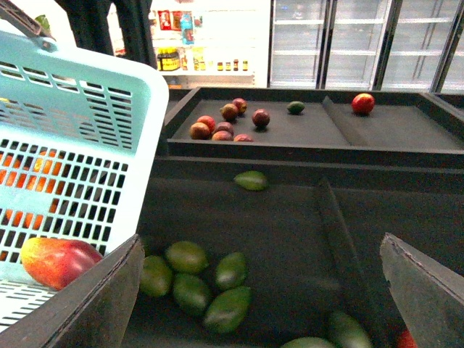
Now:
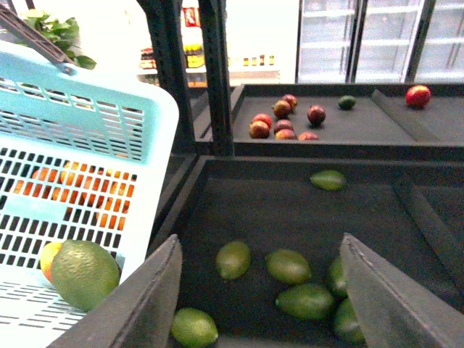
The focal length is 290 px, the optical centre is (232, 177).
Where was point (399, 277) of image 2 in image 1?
on the gripper
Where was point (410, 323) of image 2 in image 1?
on the gripper
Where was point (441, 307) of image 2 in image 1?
on the gripper
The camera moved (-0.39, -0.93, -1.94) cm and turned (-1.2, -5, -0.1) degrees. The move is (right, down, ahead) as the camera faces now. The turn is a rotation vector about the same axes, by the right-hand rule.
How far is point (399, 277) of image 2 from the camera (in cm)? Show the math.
Same point in image 1: it moves with the camera, so can't triangulate
Estimated depth ≈ 7.5 cm
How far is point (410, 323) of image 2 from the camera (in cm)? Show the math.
Same point in image 1: it moves with the camera, so can't triangulate
Estimated depth ≈ 6.6 cm
